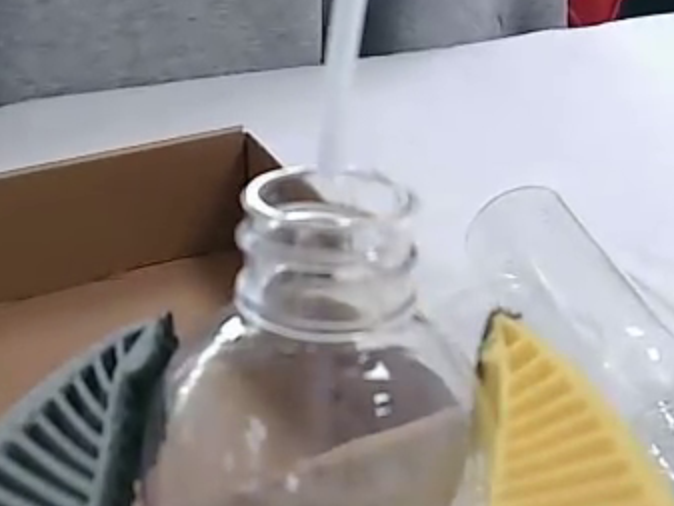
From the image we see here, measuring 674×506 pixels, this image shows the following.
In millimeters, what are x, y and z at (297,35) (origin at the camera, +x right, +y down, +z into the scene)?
(-25, -137, 560)

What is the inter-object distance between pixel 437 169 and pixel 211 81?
0.156 meters

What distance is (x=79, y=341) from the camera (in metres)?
0.374

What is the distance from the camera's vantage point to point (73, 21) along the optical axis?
0.498 metres

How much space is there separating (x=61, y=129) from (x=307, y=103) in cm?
14.9

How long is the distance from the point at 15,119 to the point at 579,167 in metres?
0.327

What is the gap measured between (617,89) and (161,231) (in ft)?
1.097

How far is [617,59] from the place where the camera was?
63.2cm

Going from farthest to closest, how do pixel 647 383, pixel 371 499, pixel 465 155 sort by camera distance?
pixel 465 155 > pixel 647 383 > pixel 371 499

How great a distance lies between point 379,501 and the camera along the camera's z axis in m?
0.111

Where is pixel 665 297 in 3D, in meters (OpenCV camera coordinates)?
(0.144, 0.019, 0.413)

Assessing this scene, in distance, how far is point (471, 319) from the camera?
1.301 feet

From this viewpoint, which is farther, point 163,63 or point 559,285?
point 163,63

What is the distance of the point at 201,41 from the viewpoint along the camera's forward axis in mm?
533

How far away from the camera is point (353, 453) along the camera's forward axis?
0.109 meters

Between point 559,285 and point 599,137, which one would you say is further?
point 599,137

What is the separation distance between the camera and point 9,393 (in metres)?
0.352

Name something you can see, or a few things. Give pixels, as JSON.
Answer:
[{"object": "clear plastic bottle", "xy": [317, 453]}]
